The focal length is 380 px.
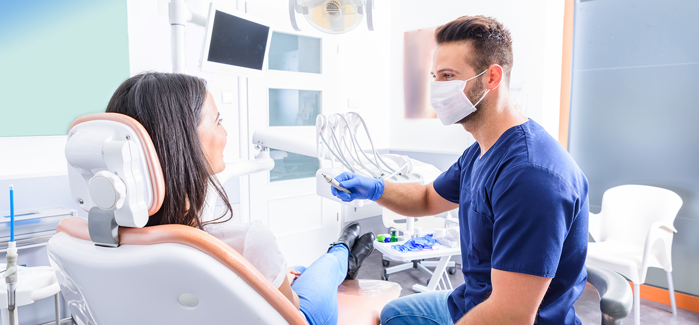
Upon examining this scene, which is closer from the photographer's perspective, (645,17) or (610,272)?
(610,272)

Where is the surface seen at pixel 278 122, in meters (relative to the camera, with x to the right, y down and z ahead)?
(-0.59, -0.33, 3.15)

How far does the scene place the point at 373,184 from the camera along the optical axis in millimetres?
1472

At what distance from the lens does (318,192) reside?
144 cm

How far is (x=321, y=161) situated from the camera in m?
1.50

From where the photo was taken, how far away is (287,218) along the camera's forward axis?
3.24 metres

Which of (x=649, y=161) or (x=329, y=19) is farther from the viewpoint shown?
(x=649, y=161)

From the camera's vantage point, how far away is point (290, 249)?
10.6 ft

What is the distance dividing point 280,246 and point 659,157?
2.82 m

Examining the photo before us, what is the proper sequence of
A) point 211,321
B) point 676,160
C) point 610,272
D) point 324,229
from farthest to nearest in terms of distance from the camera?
point 324,229 > point 676,160 > point 610,272 > point 211,321

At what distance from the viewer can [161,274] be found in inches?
24.2

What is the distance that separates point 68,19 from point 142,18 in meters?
0.38

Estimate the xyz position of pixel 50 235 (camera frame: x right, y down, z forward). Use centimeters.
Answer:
(-151, 37, 193)

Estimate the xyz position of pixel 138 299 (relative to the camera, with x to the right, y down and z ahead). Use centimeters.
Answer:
(-36, 23, 65)

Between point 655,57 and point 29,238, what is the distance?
3830 millimetres

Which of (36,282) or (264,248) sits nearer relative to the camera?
(264,248)

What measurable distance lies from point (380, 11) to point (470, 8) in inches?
37.3

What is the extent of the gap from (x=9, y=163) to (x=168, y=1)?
1254 mm

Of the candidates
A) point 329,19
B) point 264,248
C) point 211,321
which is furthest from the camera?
point 329,19

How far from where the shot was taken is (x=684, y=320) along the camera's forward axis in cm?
241

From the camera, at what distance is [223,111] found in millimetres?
2814

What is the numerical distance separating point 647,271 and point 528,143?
247 cm

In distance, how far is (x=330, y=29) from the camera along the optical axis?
1441 millimetres
